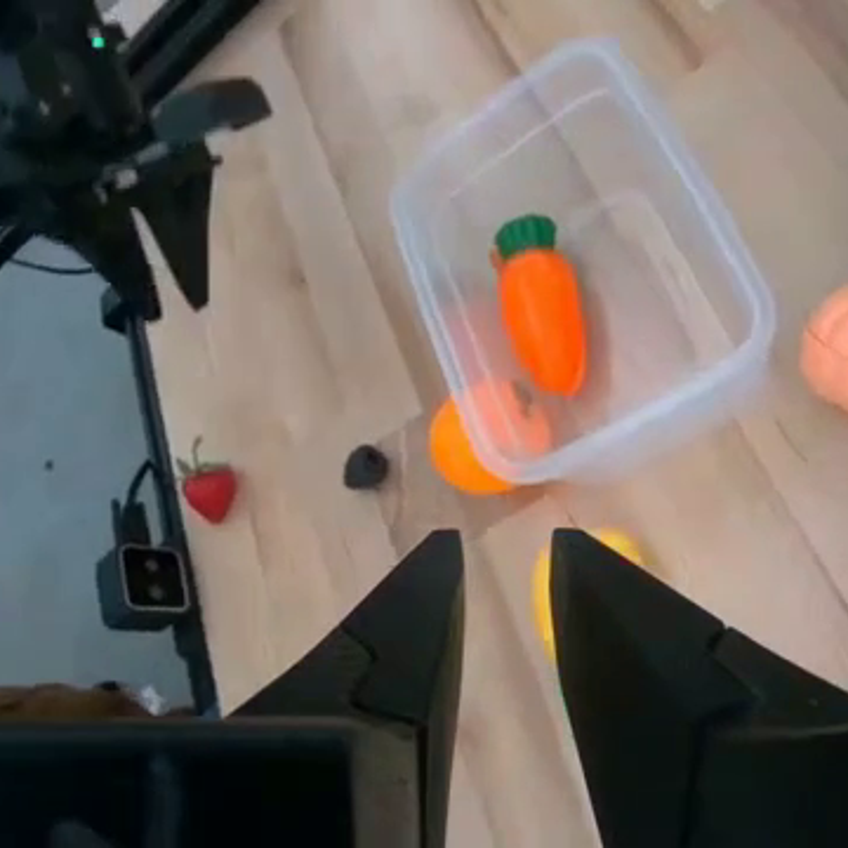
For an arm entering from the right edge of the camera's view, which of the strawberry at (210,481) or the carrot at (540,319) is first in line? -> The carrot.
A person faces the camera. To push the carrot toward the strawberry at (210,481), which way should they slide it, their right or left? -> Right.
